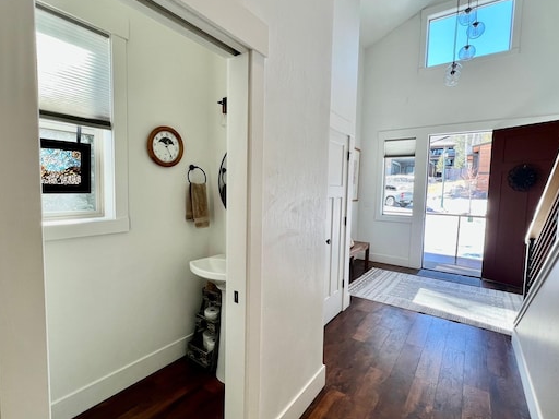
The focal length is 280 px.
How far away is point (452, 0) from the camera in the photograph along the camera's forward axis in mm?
4671

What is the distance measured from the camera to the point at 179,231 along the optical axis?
2.22 m

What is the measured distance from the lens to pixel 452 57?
4.70m

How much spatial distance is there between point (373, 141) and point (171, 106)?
13.8 ft

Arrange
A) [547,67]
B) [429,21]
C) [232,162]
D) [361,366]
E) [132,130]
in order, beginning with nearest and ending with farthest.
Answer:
[232,162]
[132,130]
[361,366]
[547,67]
[429,21]

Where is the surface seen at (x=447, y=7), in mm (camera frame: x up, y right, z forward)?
(3249, 2670, 4679)

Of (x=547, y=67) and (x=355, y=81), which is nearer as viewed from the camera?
(x=355, y=81)

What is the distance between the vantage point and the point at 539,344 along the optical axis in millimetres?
2001

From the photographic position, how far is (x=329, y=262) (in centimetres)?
303

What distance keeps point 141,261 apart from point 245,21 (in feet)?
5.39

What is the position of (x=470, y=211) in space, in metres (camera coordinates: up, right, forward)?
(-0.03, 3.39, 5.22)

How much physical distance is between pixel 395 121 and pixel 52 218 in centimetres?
518

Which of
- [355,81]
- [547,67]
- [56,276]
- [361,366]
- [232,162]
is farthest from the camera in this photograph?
[547,67]

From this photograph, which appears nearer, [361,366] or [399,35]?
[361,366]

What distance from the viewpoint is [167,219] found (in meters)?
2.13

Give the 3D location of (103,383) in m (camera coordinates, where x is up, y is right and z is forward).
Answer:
(-1.12, -1.14, 1.78)

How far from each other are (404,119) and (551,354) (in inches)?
165

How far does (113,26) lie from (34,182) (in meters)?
1.65

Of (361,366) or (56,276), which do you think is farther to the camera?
(361,366)

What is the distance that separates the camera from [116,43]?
5.73 feet

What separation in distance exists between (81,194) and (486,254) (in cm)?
526

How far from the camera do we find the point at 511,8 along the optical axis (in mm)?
4342

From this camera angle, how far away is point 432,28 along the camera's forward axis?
16.1 feet
